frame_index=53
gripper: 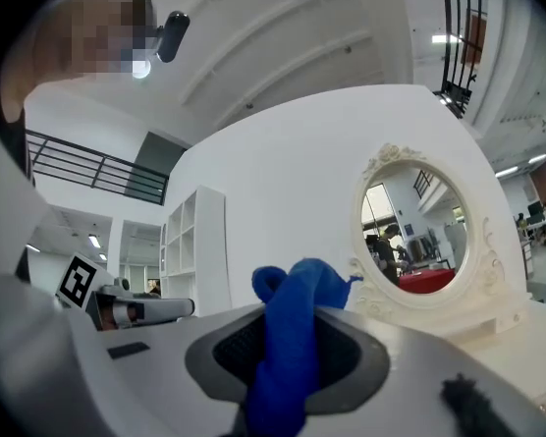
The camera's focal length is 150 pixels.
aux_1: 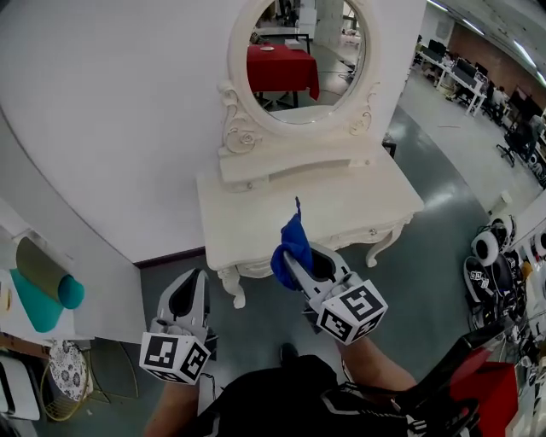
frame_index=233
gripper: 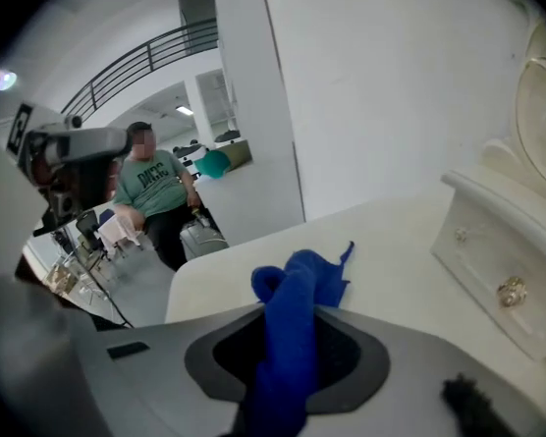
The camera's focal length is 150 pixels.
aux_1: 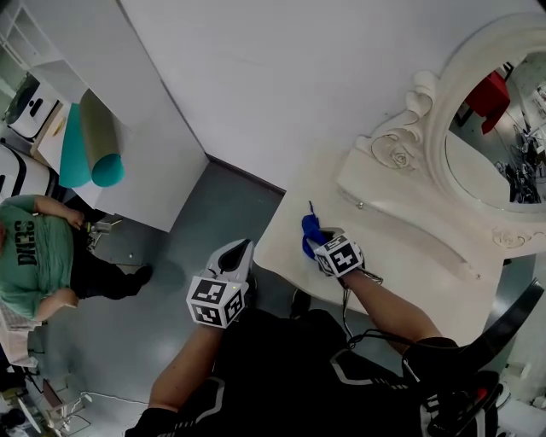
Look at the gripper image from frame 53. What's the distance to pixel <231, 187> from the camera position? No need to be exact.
Depth: 1.3 m.
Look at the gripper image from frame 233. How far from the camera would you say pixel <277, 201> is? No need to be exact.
Somewhere near 1.0 m.
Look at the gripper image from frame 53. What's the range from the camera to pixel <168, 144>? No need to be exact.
Approximately 3.7 m.
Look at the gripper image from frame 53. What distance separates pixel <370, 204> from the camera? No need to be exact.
It's about 0.6 m away.
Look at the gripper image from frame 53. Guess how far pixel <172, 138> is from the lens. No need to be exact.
Approximately 3.6 m.
